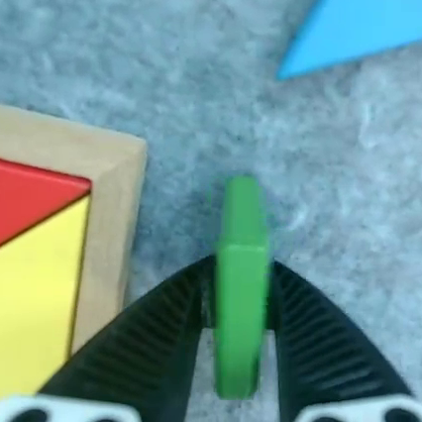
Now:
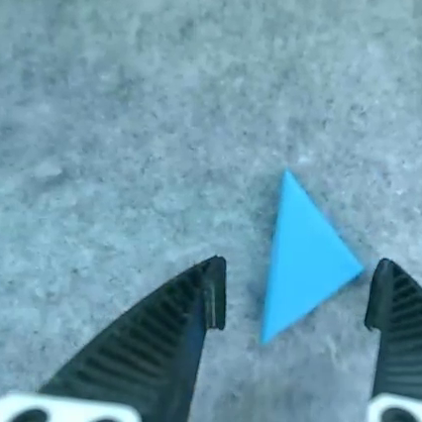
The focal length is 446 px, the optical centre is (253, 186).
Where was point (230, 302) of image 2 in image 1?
[255, 30]
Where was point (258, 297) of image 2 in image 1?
[292, 33]
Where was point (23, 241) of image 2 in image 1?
out of view
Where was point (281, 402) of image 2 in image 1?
[278, 171]
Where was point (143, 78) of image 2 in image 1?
out of view
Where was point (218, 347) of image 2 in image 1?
[222, 85]
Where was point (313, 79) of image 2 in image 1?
out of view
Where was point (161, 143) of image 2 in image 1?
out of view
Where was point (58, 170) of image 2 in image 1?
out of view
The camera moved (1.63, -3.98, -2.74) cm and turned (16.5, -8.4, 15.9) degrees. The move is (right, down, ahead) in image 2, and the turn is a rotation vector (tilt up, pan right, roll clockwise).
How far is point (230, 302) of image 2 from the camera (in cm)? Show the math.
Same point in image 1: (255, 30)
Lens distortion: small
Corrected for the turn = (255, 30) rotated by (-16.5, 8.4, -15.9) degrees = (295, 159)
Shift in y = 159 - 302 = -143 px
Pixels from centre = 159 - 186 = -27 px
Depth = (focal length × move down - pixels from centre × move ahead) / shift = (446 × (-3.98) - (-27) × (-2.74)) / (-143) = (-1775.08 - 73.98) / (-143) = -1849.06 / (-143) = 12.9 cm
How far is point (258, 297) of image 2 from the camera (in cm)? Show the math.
Same point in image 1: (292, 33)
Lens distortion: small
Corrected for the turn = (292, 33) rotated by (-16.5, 8.4, -15.9) degrees = (330, 151)
Shift in y = 151 - 297 = -146 px
Pixels from centre = 151 - 186 = -35 px
Depth = (focal length × move down - pixels from centre × move ahead) / shift = (446 × (-3.98) - (-35) × (-2.74)) / (-146) = (-1775.08 - 95.9) / (-146) = -1870.98 / (-146) = 12.8 cm
